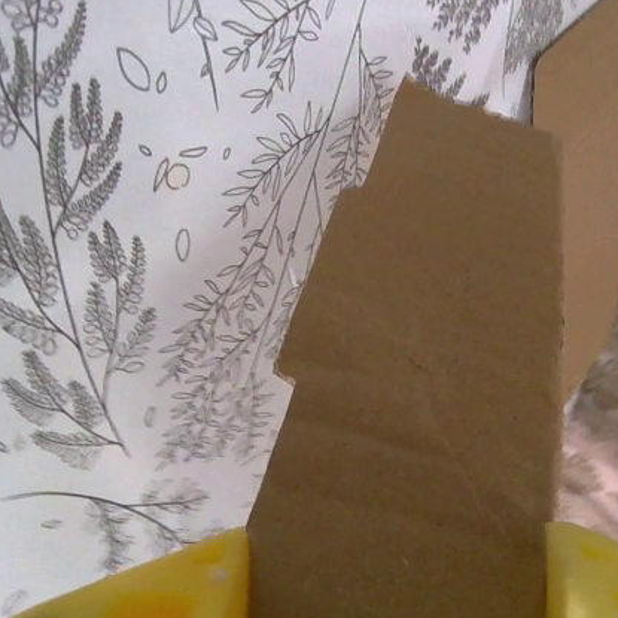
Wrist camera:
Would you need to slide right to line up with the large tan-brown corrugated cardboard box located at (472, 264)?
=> yes
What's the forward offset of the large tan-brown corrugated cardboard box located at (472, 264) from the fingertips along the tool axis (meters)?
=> 0.047 m
